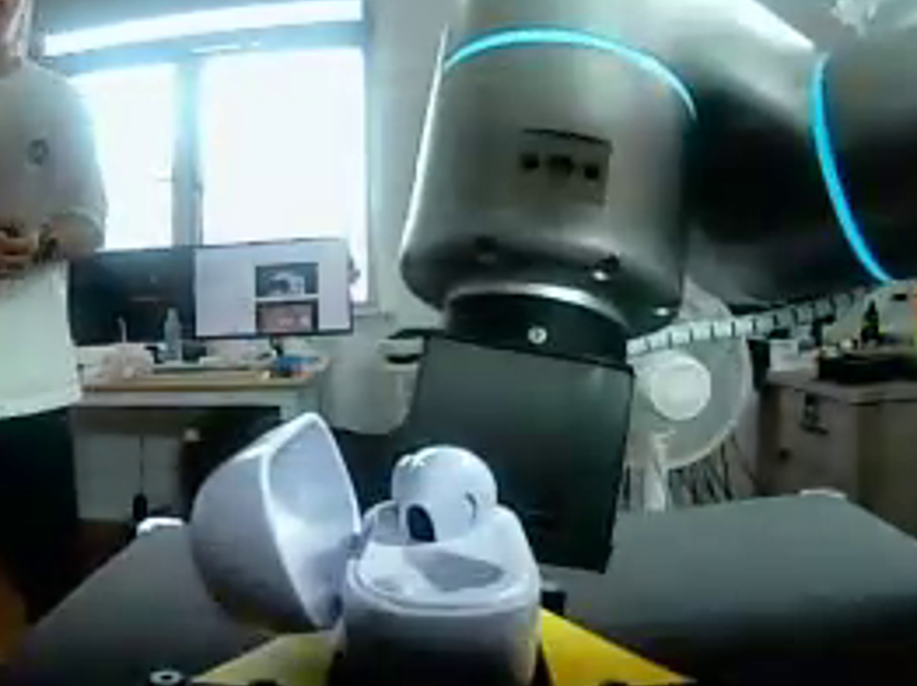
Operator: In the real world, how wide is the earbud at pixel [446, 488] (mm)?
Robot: 14 millimetres
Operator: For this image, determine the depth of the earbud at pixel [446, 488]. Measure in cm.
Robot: 10.0 centimetres
